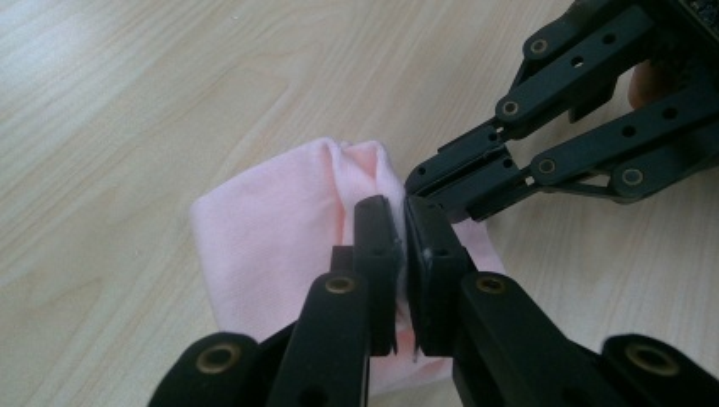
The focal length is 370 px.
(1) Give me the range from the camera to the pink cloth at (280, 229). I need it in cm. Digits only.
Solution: 11.0
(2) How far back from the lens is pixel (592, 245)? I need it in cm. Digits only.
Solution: 16.7
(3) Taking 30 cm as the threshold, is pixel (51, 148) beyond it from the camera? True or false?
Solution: false
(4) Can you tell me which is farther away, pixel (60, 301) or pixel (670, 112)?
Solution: pixel (60, 301)
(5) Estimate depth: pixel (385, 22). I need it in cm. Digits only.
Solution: 20.4
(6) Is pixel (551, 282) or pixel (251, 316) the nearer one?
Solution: pixel (251, 316)
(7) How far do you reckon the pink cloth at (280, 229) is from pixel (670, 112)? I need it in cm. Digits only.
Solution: 11.6
